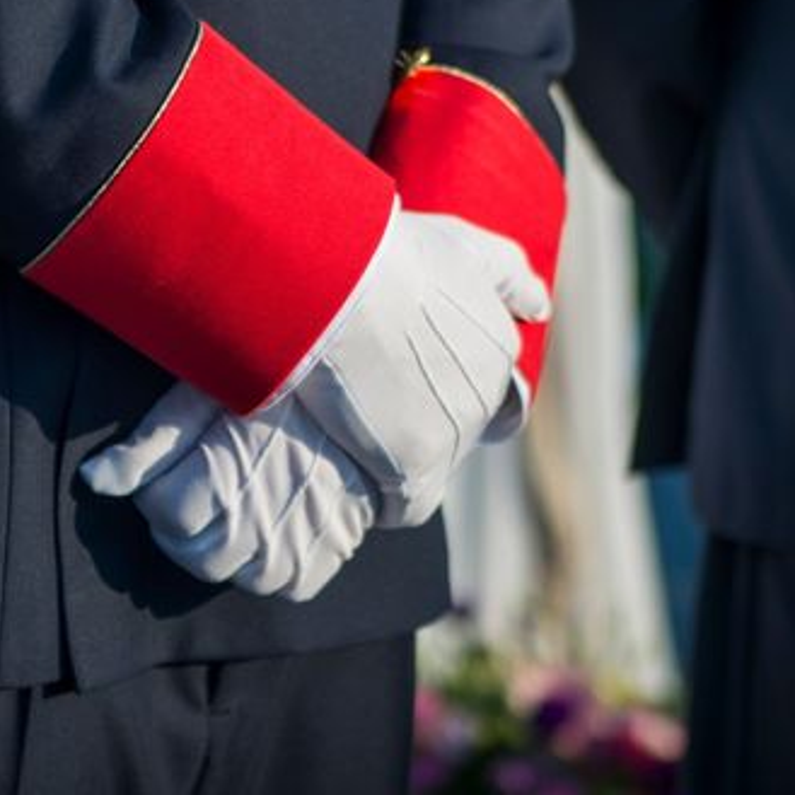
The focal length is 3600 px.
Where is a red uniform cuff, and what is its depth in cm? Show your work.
Pixel: (225, 233)
Opposite edges: (148, 354), (303, 107)
Size in pixels = sqrt((303 - 148)^2 + (354 - 107)^2) = 292 px
Physical size: about 12.1 cm
Distance from the camera = focal length * physical size / size in pixels = 3600 * 12.1 / 292 = 149.2 cm
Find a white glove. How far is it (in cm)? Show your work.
Pixel: (424, 358)
Opposite edges: (378, 523), (474, 225)
Size in pixels = sqrt((474 - 378)^2 + (523 - 225)^2) = 313 px
Physical size: about 13.3 cm
Distance from the camera = focal length * physical size / size in pixels = 3600 * 13.3 / 313 = 153.0 cm
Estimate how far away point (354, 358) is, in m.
1.508
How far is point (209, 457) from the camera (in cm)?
151.0
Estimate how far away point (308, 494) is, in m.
1.520
